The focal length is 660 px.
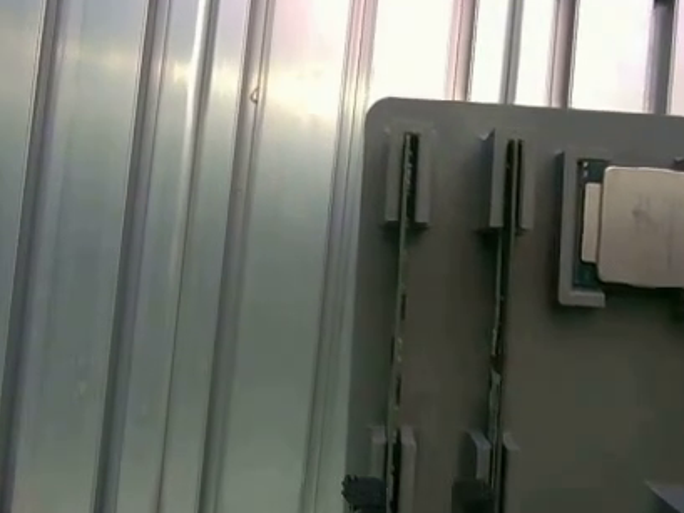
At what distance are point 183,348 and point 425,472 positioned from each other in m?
0.103

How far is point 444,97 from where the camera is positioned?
0.840ft

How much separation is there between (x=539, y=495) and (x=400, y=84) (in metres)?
0.165

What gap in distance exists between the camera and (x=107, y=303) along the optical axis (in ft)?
0.853

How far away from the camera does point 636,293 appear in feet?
0.790

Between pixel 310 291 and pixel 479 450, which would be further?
pixel 310 291

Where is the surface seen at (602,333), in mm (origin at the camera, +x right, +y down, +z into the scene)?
(98, 29, 241)

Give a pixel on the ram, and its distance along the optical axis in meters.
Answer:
(402, 333), 0.243 meters

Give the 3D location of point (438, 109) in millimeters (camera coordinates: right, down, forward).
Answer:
(37, -56, 249)

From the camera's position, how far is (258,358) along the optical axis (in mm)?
257

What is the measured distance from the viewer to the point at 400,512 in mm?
223

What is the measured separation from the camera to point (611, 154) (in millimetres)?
238

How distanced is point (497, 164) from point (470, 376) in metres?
0.079

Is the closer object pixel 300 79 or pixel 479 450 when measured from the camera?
pixel 479 450

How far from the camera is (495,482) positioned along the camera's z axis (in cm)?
22.2

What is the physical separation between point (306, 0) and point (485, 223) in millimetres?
114

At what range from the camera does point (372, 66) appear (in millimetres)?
258
